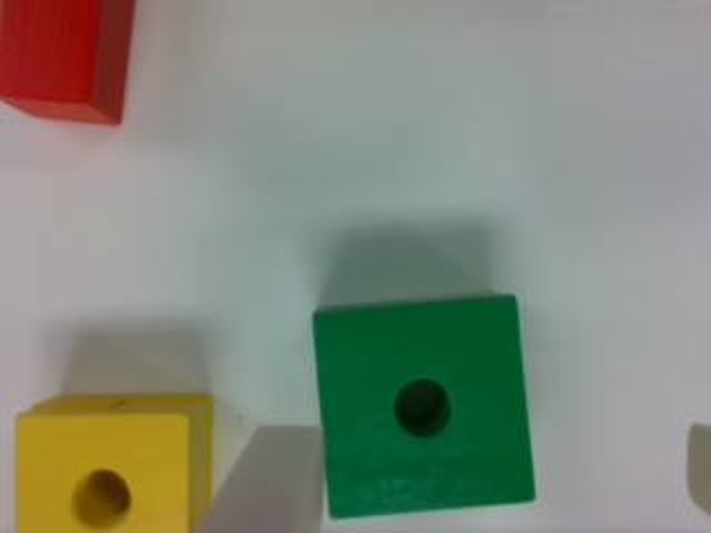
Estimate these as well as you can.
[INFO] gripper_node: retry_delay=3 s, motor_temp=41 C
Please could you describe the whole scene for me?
Red, yellow and green blocks sit spread out on a plain, pale surface, with soft shadows beside them. The yellow and green ones each have a round hole, and the red one is partly cut off at a corner of the view. Greyish parts, probably the gripper's fingers, poke in at the edges.

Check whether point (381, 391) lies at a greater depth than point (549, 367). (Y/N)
N.

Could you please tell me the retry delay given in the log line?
The retry delay is 3 s.

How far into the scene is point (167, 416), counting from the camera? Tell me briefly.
Estimated at 186 mm.

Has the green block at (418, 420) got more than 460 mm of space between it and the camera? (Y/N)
N.

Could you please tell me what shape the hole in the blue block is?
The block is green; its hole is round.

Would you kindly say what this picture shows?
The picture shows a few brightly coloured blocks on a pale surface, seen from close above.

